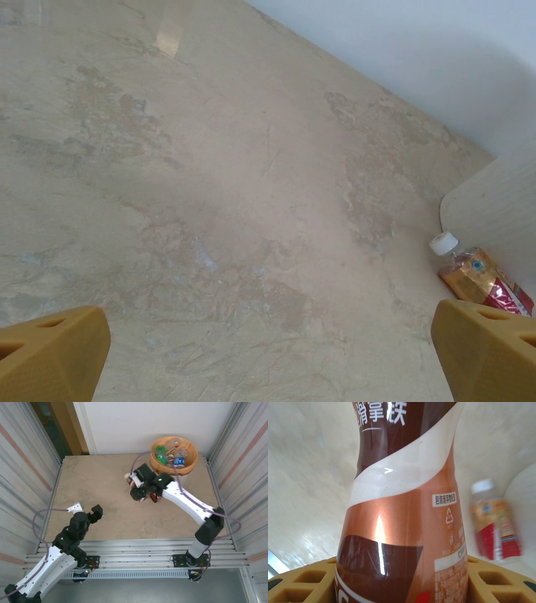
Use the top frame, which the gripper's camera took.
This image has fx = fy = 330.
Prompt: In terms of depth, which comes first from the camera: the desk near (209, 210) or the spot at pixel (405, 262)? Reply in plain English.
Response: The desk near (209, 210) is nearer.

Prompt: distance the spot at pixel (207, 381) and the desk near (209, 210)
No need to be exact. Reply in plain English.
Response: roughly 144 millimeters

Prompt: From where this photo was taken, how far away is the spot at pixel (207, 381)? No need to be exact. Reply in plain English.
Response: Approximately 235 millimeters.

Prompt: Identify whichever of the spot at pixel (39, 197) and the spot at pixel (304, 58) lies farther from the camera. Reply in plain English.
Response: The spot at pixel (304, 58) is farther.

